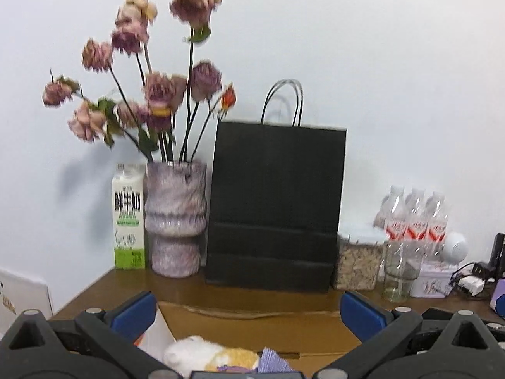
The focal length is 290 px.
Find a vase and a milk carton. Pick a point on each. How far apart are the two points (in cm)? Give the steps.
Vase: at (174, 186), depth ~ 53.8 cm
Milk carton: at (127, 185), depth ~ 57.2 cm
Gap across the image ~ 11.6 cm
Depth gap = 57.2 - 53.8 = 3.4 cm
Distance = sqrt(gap across the image**2 + depth gap**2) = sqrt(11.6**2 + 3.4**2) = 12.1 cm
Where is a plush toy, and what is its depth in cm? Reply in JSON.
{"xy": [189, 354], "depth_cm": 28.2}
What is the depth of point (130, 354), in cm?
6.7
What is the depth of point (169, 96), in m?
0.426
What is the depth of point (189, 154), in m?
0.628
